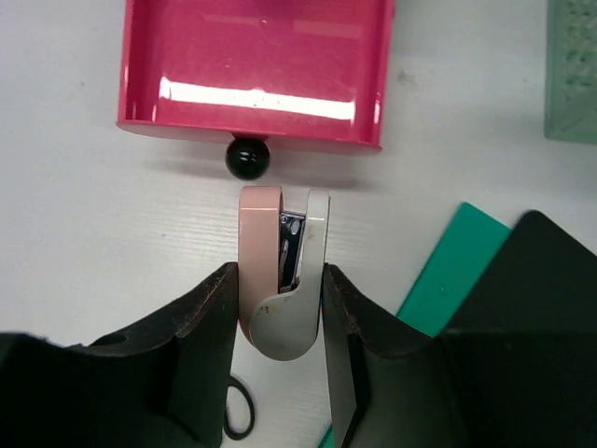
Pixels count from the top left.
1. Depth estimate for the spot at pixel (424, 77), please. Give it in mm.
About 325 mm from the camera.
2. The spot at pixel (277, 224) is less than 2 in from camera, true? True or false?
False.
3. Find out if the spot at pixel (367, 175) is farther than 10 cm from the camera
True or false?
True.
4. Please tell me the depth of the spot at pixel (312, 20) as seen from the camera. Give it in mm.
That's 260 mm.
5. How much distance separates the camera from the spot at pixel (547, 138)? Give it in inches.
That's 12.4 in.
